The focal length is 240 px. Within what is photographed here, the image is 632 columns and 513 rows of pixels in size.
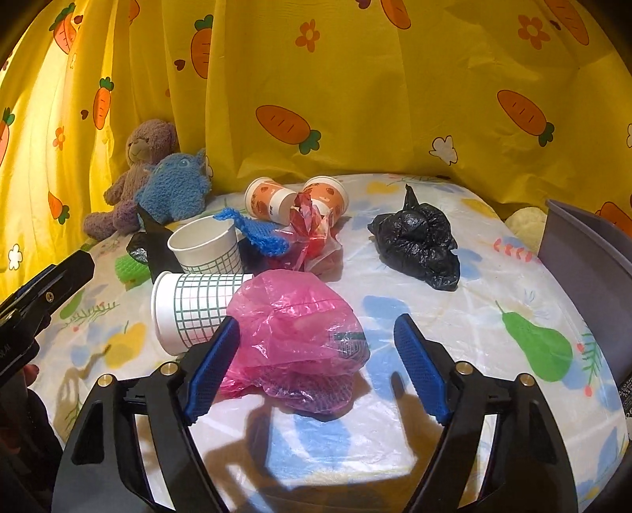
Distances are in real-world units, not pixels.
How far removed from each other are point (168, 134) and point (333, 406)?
74.2 centimetres

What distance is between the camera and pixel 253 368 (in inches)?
4.52

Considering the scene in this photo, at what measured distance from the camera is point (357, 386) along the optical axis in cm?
14.3

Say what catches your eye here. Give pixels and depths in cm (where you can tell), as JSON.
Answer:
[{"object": "crumpled pink plastic bag", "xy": [296, 336], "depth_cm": 10.3}, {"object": "red wrapper", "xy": [312, 229], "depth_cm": 21.9}, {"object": "grey bin", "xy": [585, 272]}, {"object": "blue net", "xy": [253, 233]}]

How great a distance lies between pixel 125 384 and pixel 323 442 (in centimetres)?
10.9

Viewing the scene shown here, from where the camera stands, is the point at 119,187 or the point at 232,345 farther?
the point at 119,187

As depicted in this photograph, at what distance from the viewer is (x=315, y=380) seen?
0.382 feet

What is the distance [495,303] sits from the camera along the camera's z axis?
0.177 m

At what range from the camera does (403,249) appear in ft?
0.754

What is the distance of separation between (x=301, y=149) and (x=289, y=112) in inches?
3.72

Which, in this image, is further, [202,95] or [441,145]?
[202,95]

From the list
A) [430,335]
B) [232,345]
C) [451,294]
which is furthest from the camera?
[451,294]

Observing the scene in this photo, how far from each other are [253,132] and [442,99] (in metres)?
0.410

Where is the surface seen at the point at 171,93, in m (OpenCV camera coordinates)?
(-0.356, -0.412, 0.427)

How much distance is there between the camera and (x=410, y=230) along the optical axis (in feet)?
0.744

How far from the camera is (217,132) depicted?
437mm

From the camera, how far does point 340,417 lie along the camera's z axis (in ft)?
0.412

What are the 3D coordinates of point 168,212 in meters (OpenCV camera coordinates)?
(-0.329, -0.103, 0.474)
